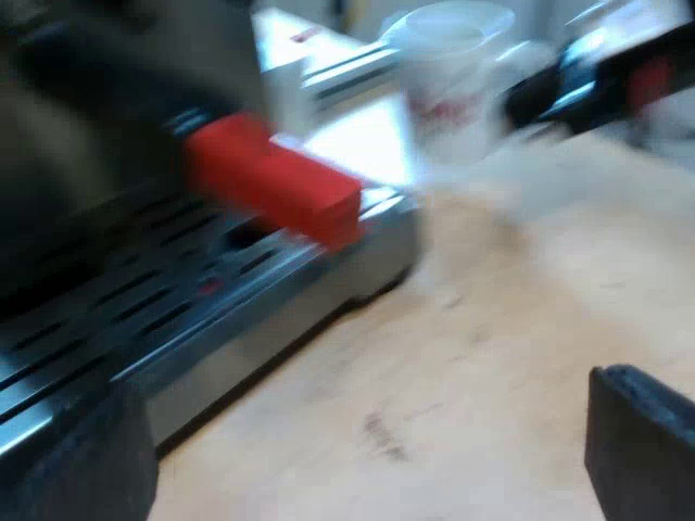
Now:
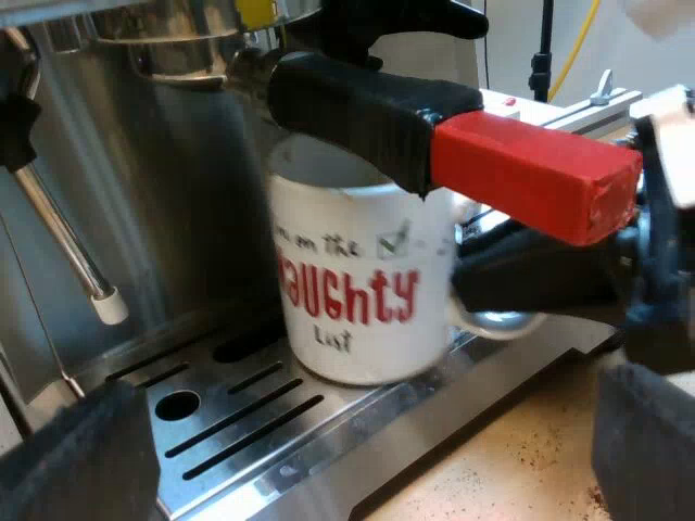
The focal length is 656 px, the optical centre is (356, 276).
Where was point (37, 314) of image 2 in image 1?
out of view
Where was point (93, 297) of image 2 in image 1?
out of view
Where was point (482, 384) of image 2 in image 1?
[271, 332]
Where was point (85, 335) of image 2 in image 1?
out of view
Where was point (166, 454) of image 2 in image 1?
out of view
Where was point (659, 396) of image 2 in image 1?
on the gripper
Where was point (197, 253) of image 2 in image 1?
out of view
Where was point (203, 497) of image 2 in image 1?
out of view
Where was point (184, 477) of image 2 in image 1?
out of view
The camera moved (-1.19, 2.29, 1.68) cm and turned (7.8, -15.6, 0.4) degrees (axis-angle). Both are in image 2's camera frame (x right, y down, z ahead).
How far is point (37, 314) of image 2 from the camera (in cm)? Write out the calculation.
Match in image 1: out of view, so can't triangulate
Depth ≈ 29.5 cm
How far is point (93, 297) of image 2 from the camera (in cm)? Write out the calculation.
Match in image 1: out of view, so can't triangulate
Depth ≈ 30.0 cm
